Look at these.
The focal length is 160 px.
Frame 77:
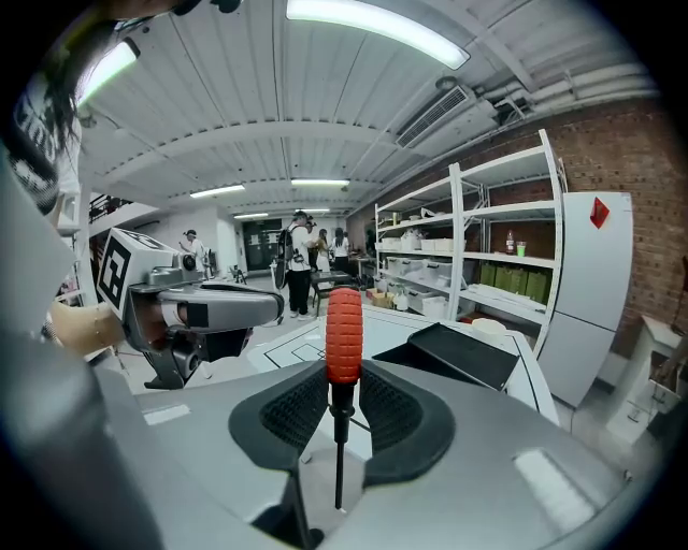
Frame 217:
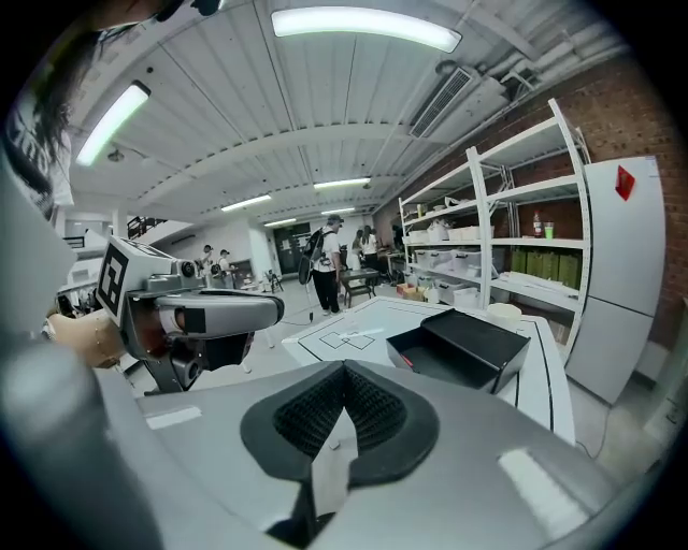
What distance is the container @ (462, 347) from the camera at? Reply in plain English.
The container @ (462, 347) sits about 1.0ft away.
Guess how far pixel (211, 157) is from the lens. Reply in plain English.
Maybe 5.7ft.
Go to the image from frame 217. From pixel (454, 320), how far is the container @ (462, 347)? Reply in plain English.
Approximately 0.4ft.
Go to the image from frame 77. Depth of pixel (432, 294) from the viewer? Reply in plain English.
Looks like 7.0ft.
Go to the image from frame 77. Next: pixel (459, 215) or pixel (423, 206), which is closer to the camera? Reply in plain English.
Pixel (459, 215) is closer to the camera.
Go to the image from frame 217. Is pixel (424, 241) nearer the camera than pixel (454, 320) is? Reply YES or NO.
NO
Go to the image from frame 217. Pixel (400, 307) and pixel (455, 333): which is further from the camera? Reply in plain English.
pixel (400, 307)
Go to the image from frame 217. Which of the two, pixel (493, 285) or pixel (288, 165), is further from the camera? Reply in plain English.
It's pixel (288, 165).
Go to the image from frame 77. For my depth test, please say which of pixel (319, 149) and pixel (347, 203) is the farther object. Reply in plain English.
Pixel (347, 203) is further.
